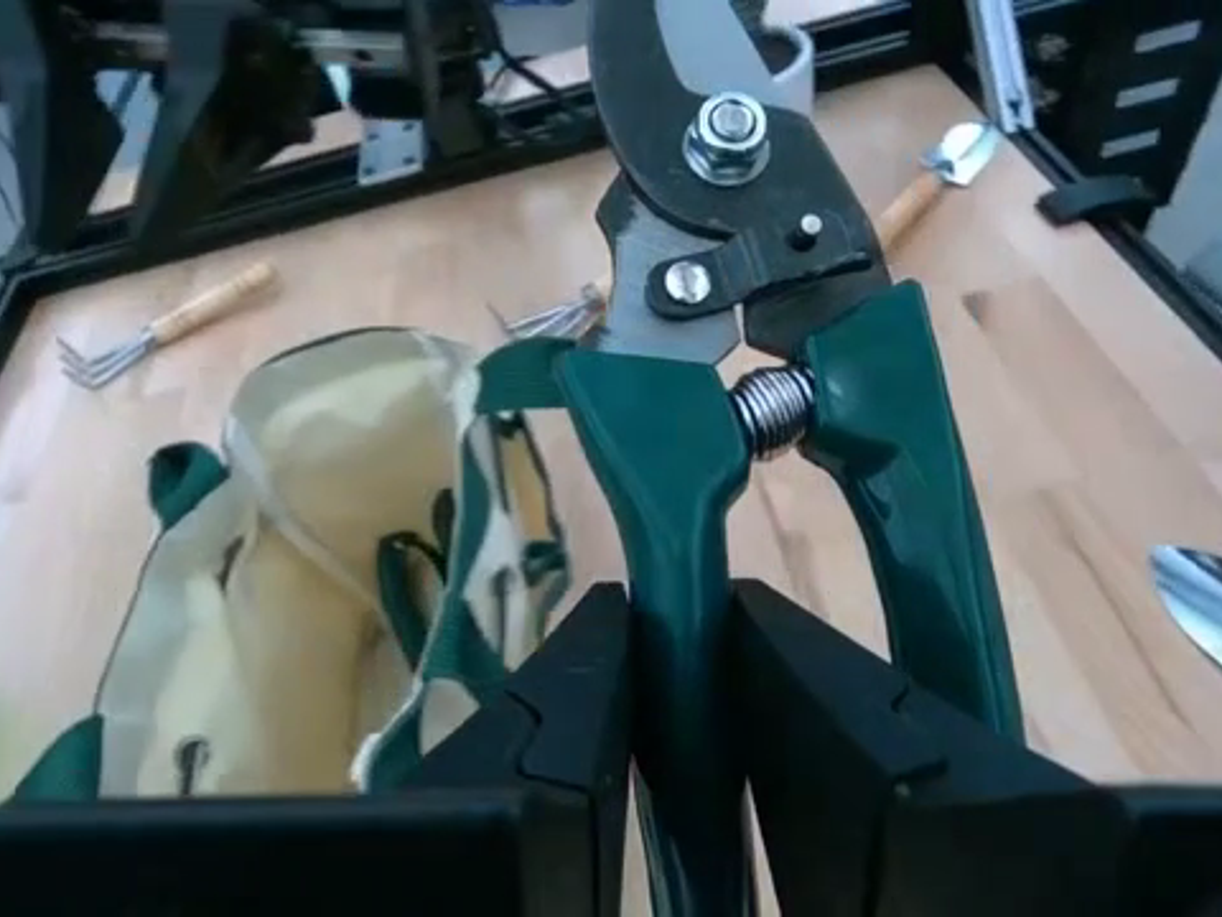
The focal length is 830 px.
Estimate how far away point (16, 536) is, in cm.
48.1
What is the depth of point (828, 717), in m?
0.068
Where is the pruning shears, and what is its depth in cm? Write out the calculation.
Location: (752, 436)
Endpoints: (593, 472), (948, 403)
Size in the image = √((948 - 593)² + (472 - 403)²) = 362 px
Physical size ≈ 4.7 cm
Distance = focal length · physical size / size in the image = 830 · 4.7 / 362 = 10.8 cm
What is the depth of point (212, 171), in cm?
25.9
